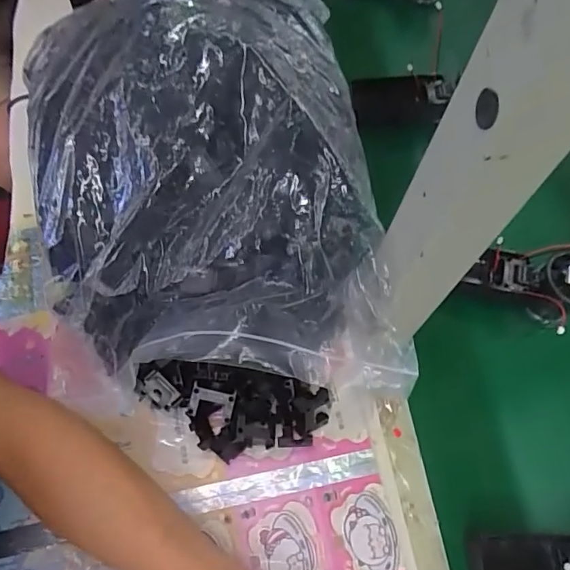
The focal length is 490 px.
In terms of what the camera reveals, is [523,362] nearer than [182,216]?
No

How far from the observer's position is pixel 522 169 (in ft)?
0.715

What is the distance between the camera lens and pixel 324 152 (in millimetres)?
328

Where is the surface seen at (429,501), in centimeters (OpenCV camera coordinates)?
(11.9, 17.8, 39.2)

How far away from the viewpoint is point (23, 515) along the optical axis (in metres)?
0.365

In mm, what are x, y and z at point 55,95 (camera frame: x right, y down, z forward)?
(-187, -153, 410)

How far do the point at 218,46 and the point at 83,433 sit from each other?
29.5cm

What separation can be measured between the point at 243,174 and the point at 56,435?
8.75 inches

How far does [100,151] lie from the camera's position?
1.218 ft

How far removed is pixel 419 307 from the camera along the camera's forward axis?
0.335 m

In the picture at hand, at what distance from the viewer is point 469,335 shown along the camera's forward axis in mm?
488

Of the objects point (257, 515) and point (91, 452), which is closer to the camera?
point (91, 452)

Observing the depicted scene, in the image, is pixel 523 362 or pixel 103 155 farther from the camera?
pixel 523 362

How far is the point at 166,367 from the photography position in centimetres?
40.0

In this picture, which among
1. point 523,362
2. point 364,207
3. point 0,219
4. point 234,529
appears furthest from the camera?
point 0,219

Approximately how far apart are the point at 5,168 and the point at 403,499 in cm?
76.1

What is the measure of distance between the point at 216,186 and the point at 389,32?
0.520 metres

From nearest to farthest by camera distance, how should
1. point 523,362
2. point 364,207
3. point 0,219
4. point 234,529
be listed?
point 364,207 < point 234,529 < point 523,362 < point 0,219

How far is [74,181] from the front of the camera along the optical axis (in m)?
0.363

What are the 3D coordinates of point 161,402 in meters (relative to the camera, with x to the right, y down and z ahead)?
(-0.100, 0.094, 0.384)

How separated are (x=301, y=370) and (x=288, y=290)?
5.0 centimetres

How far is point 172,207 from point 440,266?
0.180 m

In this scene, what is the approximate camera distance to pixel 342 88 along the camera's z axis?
43.1 centimetres
